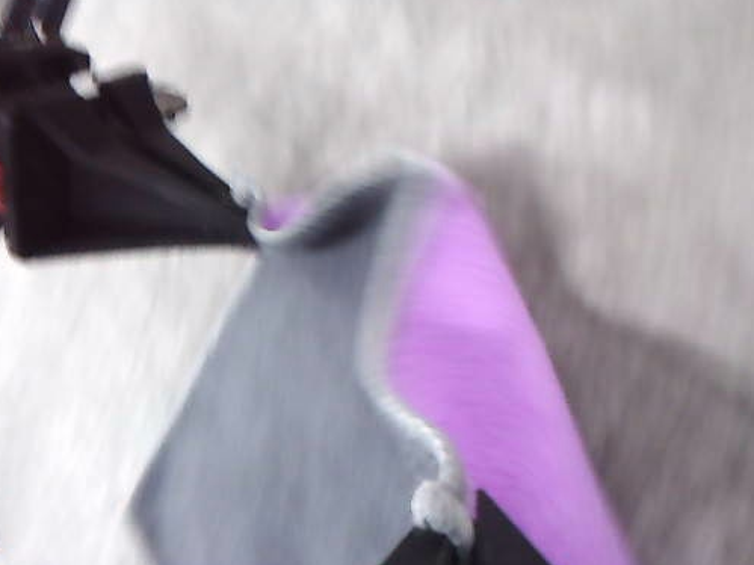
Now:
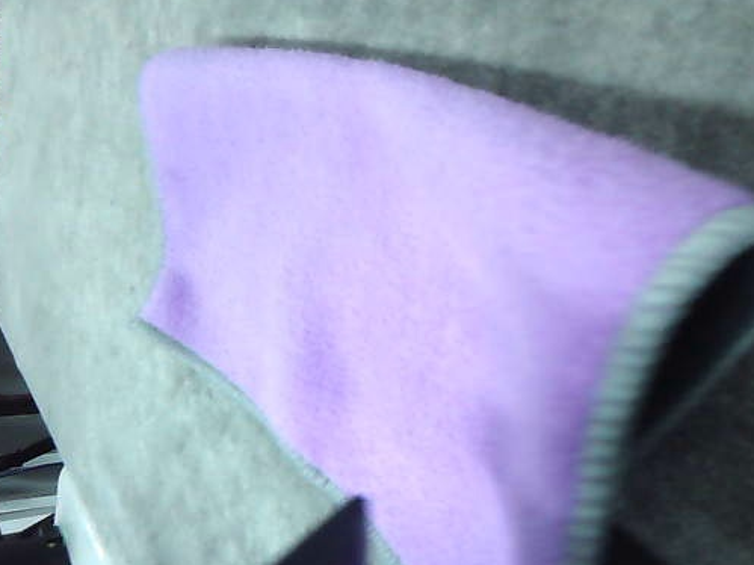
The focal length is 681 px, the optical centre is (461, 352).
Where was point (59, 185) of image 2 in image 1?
[58, 301]
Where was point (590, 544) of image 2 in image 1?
on the gripper
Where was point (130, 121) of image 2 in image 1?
[138, 311]
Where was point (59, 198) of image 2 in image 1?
[54, 313]
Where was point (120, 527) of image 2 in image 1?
out of view
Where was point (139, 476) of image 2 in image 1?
out of view
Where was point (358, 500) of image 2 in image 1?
on the gripper
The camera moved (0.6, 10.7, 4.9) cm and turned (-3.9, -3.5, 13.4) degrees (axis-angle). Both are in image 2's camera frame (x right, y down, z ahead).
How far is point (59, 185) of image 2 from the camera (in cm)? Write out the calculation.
Match in image 1: (58, 301)
Lens distortion: small
Without the rotation = (58, 301) rotated by (3.9, 3.5, -13.4) degrees = (105, 344)
Shift in y = 344 − 185 = 159 px
Pixels from centre = 344 − 352 = -8 px
Depth = (focal length × move down − pixels from centre × move ahead) ÷ shift = (681 × 10.7 − (-8) × 4.9) ÷ 159 = (7286.7 − (-39.2)) ÷ 159 = 7325.9 ÷ 159 = 46.1 cm
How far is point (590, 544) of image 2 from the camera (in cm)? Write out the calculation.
Match in image 1: it moves with the camera, so can't triangulate
Depth by eye ≈ 10.2 cm
